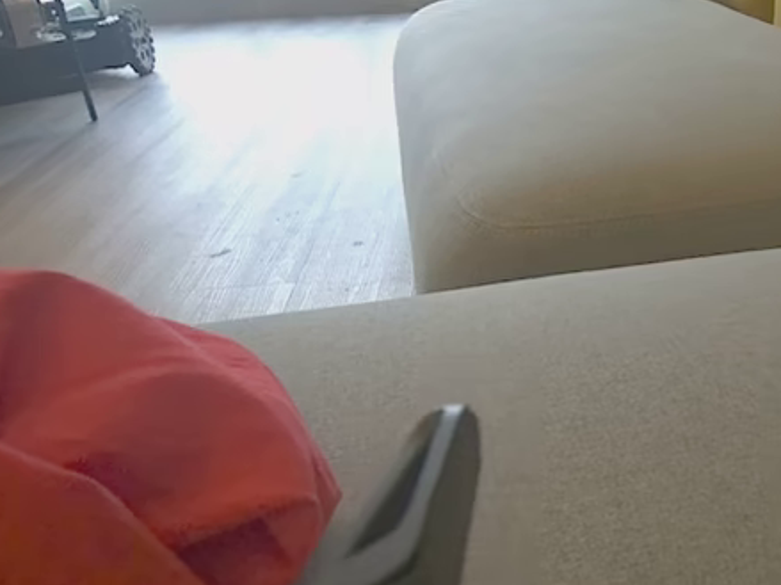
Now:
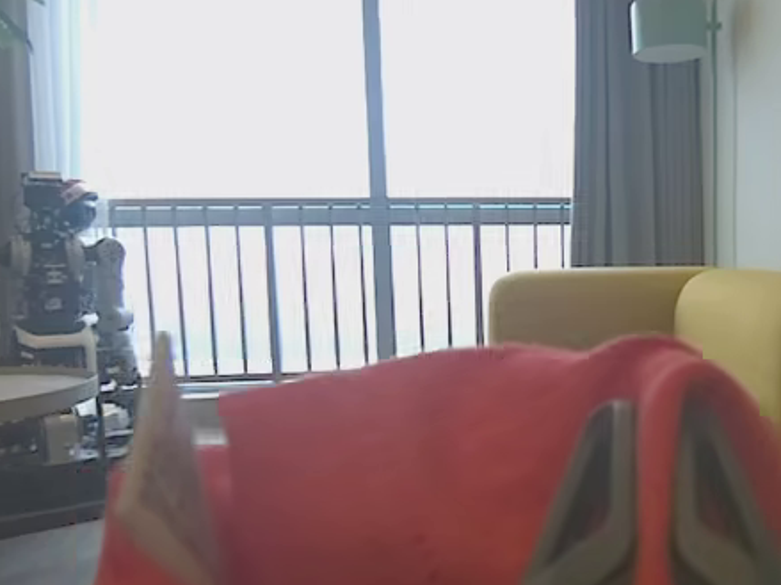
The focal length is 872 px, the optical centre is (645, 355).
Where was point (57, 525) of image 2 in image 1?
[40, 96]
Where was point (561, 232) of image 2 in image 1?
out of view
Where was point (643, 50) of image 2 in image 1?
out of view
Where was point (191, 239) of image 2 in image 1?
out of view
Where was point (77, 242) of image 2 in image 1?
out of view
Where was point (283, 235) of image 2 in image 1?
out of view
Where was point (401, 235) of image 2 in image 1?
out of view
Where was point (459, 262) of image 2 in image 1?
out of view
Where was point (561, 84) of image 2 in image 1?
out of view
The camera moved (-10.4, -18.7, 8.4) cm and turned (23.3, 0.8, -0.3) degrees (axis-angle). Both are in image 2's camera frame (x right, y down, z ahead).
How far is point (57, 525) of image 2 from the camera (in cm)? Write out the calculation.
Match in image 1: (40, 96)
Lens distortion: too large to triangulate
Depth by eye ≈ 233.8 cm
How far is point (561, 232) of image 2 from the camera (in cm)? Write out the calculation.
Match in image 1: out of view, so can't triangulate
Depth by eye ≈ 395.8 cm
